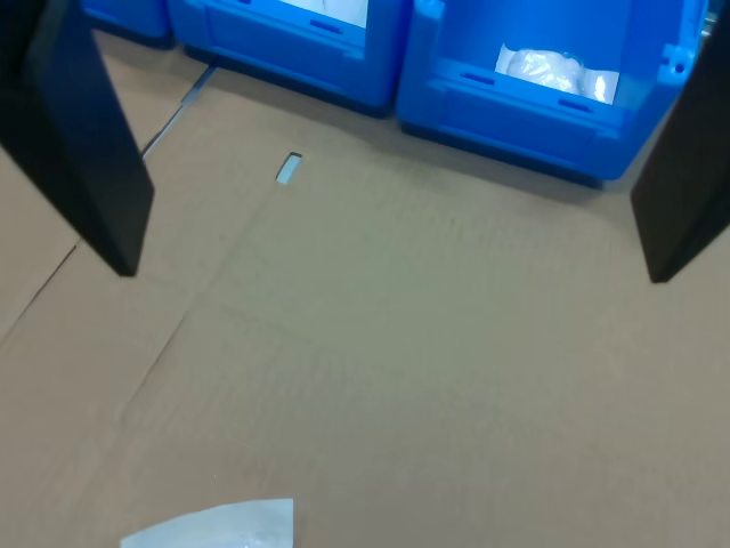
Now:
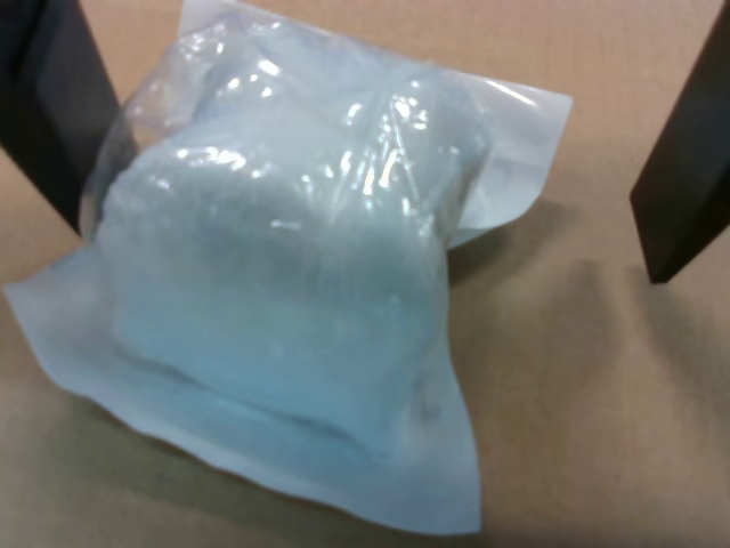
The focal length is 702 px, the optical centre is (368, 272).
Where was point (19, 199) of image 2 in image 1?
out of view
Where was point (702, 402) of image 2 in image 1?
out of view
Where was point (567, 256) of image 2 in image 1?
out of view
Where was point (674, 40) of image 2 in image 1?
[435, 500]
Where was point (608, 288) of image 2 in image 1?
out of view
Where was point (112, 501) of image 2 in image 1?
out of view
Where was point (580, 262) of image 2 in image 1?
out of view
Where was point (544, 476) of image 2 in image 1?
out of view
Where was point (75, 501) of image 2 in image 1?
out of view
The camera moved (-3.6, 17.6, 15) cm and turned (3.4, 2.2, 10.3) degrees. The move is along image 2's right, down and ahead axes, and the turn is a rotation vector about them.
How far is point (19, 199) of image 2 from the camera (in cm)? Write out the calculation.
Match in image 1: out of view, so can't triangulate
Depth ≈ 13.1 cm
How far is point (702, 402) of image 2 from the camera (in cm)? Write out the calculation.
Match in image 1: out of view, so can't triangulate
Depth ≈ 11.0 cm
